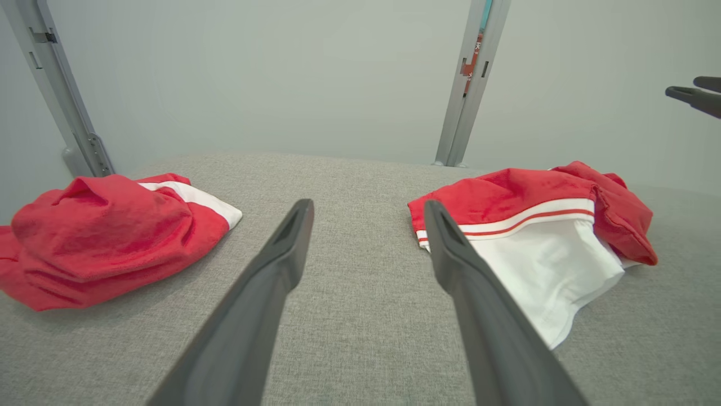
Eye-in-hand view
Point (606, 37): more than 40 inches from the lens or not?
No
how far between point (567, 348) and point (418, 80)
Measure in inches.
Best guess: 23.4 inches.
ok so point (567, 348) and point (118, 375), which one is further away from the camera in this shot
I'd go with point (567, 348).
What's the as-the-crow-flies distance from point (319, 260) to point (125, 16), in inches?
Looks like 30.2 inches.
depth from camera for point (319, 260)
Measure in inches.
It's 9.7 inches away.
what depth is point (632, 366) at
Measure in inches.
Roughly 7.3 inches.
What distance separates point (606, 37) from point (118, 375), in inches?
~36.9 inches
